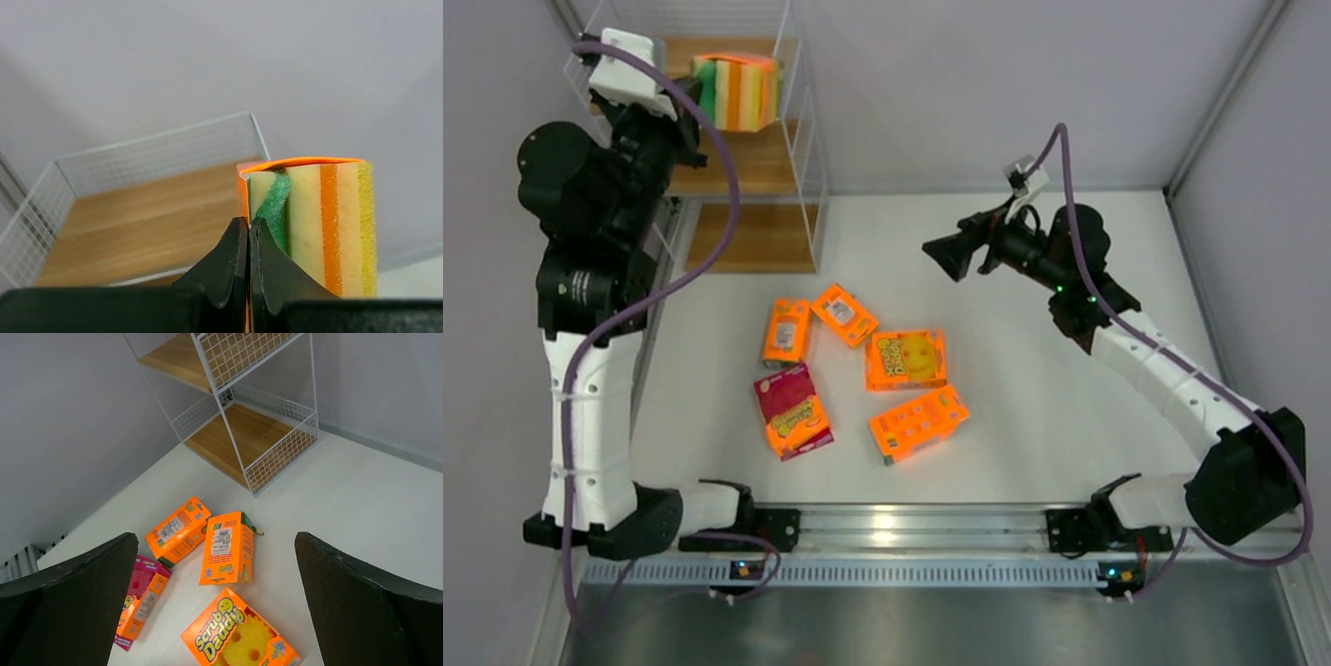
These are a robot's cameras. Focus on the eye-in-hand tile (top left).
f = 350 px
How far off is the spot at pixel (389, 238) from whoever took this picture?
The spot at pixel (389, 238) sits about 75.7 centimetres away.

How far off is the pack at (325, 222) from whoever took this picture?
The pack at (325, 222) sits about 15.0 centimetres away.

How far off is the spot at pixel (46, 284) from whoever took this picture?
The spot at pixel (46, 284) sits about 40.4 centimetres away.

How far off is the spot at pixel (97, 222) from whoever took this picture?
The spot at pixel (97, 222) sits about 48.7 centimetres away.

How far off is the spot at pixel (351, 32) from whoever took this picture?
The spot at pixel (351, 32) sits about 52.4 centimetres away.

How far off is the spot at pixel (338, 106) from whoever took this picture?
The spot at pixel (338, 106) sits about 58.5 centimetres away.

